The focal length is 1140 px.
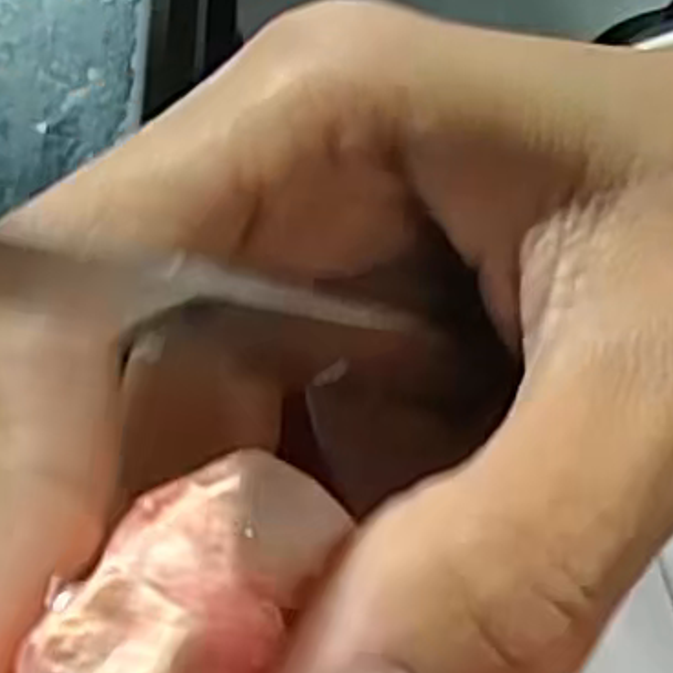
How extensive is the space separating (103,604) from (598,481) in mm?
42

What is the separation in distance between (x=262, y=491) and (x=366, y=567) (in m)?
0.011

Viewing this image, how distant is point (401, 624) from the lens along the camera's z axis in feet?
0.306

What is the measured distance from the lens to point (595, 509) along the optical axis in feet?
0.327

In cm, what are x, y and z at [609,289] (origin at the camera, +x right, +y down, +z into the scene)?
(2.7, -0.5, 11.6)

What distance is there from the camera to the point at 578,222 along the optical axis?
121mm

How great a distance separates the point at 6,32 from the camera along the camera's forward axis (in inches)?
6.90

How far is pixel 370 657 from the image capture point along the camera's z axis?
0.304 ft

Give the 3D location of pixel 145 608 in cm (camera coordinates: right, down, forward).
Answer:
(-1.5, 2.1, 9.3)

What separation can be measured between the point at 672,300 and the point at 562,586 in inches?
1.29

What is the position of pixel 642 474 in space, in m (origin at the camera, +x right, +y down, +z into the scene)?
(0.026, 0.011, 0.102)

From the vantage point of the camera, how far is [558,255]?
0.393 feet

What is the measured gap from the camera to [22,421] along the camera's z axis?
0.100 meters

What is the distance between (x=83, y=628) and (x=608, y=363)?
0.052 meters

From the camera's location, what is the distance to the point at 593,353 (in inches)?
4.34

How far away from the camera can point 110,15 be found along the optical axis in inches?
6.96

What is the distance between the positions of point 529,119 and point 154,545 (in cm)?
5.7

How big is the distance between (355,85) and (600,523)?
47 mm

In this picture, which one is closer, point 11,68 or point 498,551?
point 498,551
